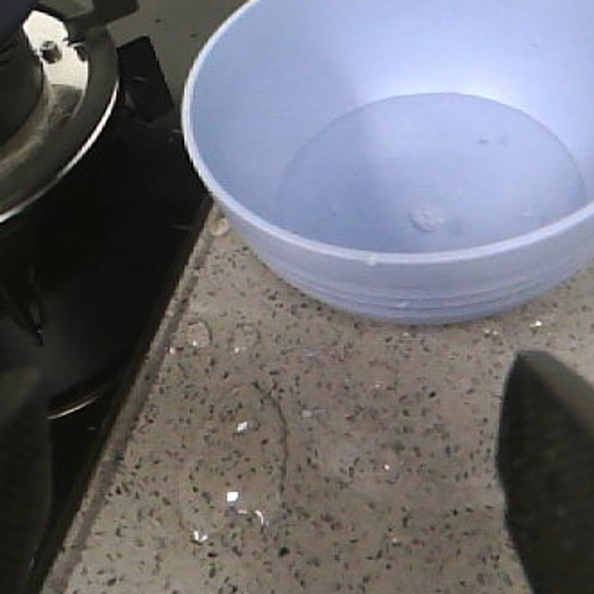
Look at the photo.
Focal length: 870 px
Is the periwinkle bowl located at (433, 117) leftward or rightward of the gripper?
Right.
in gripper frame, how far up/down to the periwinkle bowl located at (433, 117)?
0.022 m down.
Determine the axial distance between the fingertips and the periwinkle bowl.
0.224 m.
